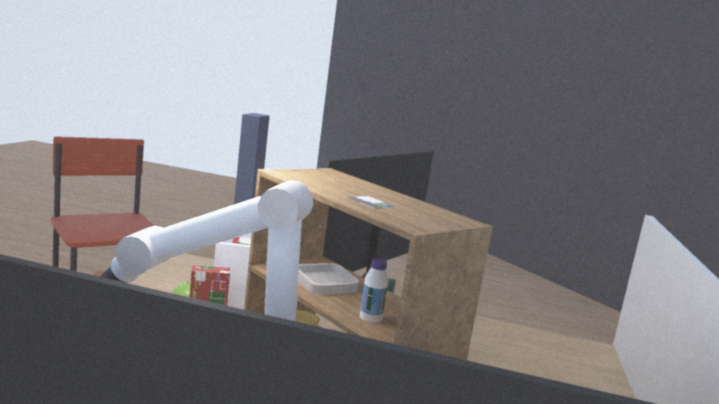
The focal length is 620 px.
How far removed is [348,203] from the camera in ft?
3.874

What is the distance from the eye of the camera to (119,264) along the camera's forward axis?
1.185 metres

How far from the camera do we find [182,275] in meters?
1.916

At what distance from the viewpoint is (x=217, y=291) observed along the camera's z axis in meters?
1.505

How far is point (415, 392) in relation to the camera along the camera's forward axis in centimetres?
91.4

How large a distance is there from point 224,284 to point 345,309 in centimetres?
39.4

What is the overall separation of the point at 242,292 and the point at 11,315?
24.67 inches

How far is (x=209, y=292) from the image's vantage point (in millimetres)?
1502

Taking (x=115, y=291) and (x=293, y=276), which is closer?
(x=115, y=291)

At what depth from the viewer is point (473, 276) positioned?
1157mm

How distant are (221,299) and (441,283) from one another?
2.102 feet

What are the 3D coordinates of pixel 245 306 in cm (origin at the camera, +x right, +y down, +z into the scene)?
(-26.3, 24.2, 143.9)

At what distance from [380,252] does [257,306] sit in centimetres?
44.6

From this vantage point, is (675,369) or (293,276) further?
(675,369)

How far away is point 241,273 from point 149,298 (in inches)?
24.12

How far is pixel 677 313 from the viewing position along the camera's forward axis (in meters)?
1.349

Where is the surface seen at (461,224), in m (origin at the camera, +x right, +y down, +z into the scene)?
(0.187, 0.042, 1.136)

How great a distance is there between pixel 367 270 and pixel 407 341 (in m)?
0.703

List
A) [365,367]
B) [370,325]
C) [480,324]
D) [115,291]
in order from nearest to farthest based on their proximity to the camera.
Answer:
[365,367] < [115,291] < [370,325] < [480,324]

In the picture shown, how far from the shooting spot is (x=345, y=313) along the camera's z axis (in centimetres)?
122.9

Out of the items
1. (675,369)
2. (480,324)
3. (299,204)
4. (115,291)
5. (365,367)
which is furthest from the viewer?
(480,324)

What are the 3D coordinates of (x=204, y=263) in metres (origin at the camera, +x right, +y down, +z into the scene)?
(-0.509, 0.201, 2.042)
